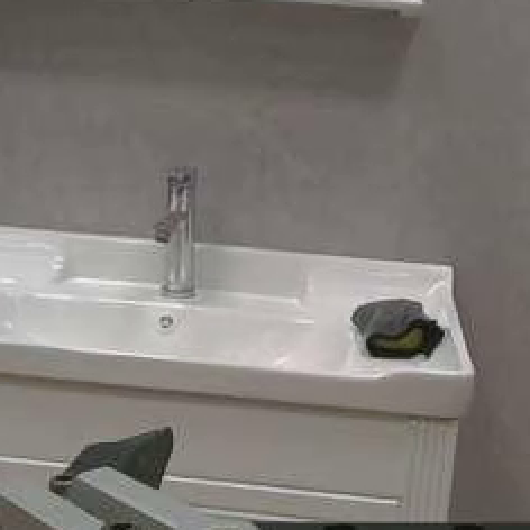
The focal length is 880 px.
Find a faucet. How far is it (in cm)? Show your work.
Position in the image: (178, 225)
Opposite edges: (175, 169), (175, 297)
Apparent size = 297 − 169 = 128 px
Actual size ≈ 18.6 cm
Depth = focal length × actual size ÷ apparent size = 880 × 18.6 ÷ 128 = 127.9 cm
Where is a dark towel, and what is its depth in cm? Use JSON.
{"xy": [398, 329], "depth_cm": 104.0}
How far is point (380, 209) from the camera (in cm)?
130.5
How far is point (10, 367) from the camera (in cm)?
89.5
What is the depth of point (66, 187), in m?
1.335
